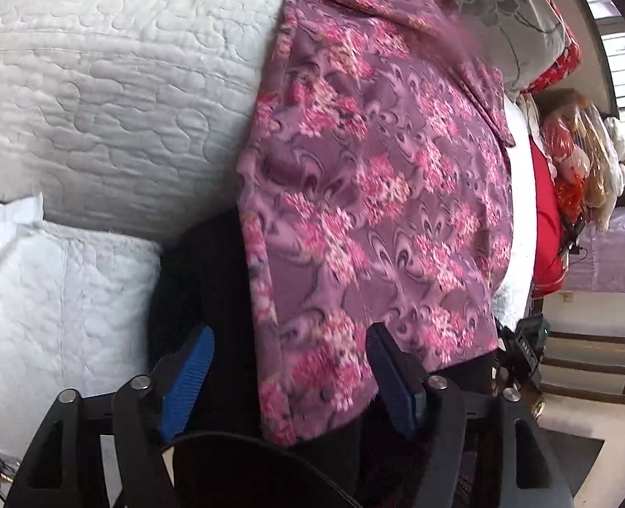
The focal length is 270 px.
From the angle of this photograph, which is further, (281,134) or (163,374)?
(281,134)

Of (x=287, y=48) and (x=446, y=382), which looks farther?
(x=287, y=48)

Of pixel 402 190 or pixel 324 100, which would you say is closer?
pixel 324 100

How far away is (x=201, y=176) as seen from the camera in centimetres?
14.3

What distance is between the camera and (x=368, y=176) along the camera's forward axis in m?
0.18

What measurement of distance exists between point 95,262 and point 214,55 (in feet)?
0.45

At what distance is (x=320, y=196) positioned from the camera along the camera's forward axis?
0.16 meters

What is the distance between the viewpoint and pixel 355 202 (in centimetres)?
17.5

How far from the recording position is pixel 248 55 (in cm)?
11.8

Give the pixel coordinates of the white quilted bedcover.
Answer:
[94,98]

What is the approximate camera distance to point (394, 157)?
0.642 feet

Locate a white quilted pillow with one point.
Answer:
(58, 303)

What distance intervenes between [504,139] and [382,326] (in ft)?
1.37

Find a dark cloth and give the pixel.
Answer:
(196, 285)

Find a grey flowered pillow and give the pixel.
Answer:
(504, 13)

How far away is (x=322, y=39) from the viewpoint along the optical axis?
5.57 inches

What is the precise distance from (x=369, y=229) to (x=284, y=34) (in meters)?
0.14

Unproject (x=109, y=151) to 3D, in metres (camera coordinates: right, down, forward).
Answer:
(-0.108, -0.056, 0.109)

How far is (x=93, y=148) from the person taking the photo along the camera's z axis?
0.338 ft

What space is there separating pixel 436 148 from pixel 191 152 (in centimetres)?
21.8

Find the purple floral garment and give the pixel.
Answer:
(374,205)

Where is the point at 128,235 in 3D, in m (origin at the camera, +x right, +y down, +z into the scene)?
(-0.114, -0.012, 0.143)
